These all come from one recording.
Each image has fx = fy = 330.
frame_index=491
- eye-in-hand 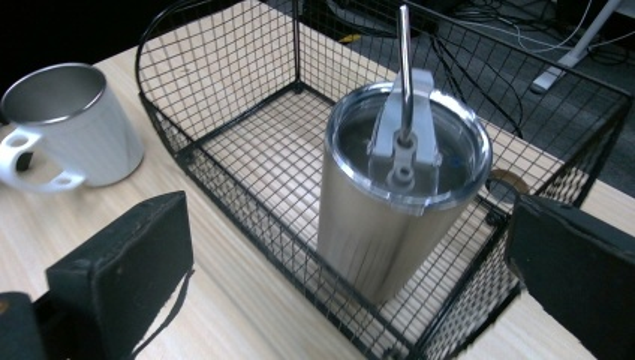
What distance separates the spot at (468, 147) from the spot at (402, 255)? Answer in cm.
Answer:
7.0 cm
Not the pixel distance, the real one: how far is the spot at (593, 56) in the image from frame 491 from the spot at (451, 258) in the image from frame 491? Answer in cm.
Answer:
193.9 cm
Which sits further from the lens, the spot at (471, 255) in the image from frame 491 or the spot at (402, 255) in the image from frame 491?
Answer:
The spot at (471, 255) in the image from frame 491
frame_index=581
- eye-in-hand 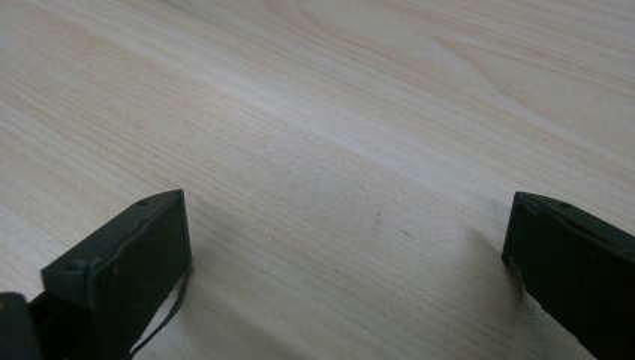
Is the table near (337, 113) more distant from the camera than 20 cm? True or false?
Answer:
False
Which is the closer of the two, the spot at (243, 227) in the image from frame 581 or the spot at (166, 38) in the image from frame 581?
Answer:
The spot at (243, 227) in the image from frame 581
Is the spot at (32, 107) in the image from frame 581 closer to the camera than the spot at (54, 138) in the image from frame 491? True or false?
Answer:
True
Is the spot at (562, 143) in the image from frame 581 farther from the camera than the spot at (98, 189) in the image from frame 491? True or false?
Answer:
False
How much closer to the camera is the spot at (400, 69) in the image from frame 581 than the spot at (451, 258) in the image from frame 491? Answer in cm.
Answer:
18.3 cm
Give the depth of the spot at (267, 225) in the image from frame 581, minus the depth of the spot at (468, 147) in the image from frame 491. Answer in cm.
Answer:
-7.0 cm
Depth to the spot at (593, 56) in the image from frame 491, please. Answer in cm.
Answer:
162.0 cm
